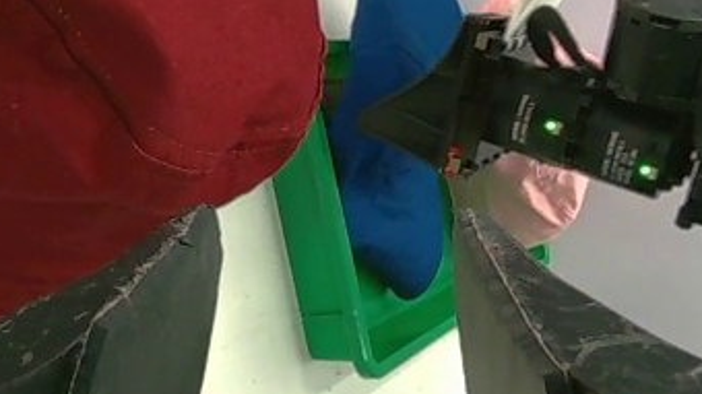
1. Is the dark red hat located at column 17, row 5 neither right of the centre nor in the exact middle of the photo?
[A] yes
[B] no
A
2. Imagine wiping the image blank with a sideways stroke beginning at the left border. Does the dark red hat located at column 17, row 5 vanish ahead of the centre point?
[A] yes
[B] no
A
